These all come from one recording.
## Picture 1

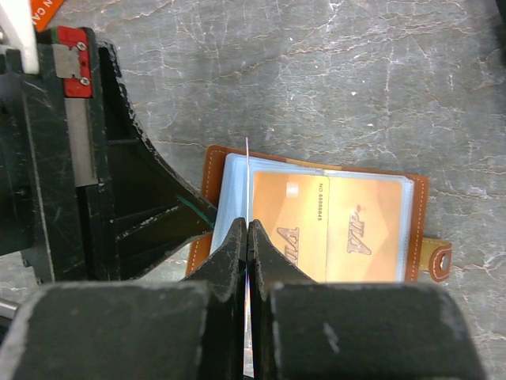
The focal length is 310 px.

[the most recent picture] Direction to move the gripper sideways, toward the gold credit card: right.
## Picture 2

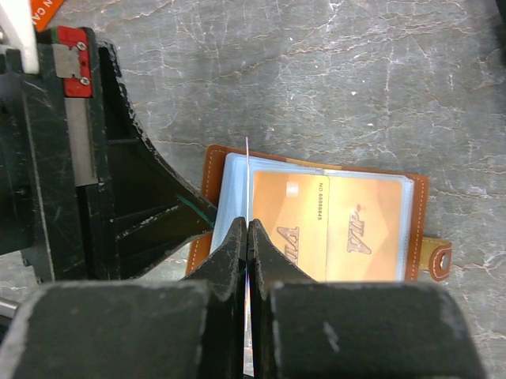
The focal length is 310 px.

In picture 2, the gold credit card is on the right.
